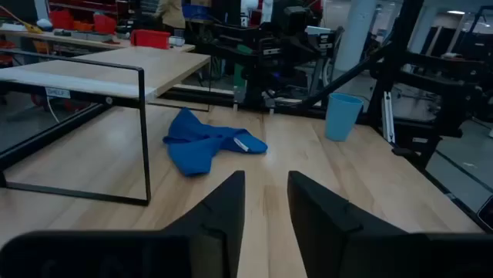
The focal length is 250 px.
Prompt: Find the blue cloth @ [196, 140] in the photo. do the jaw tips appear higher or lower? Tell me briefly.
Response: In the photo, the jaw tips appear lower than the blue cloth @ [196, 140].

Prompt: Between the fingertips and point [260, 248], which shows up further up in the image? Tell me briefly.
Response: The fingertips are further up in the image.

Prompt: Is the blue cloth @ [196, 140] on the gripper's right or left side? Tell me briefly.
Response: Left for the blue cloth.

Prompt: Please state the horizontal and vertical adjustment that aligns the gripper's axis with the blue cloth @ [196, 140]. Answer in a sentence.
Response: The gripper should go 11 cm to the left and 11 cm down.

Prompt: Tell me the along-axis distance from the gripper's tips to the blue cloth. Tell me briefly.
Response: 37 cm in the pointing direction.

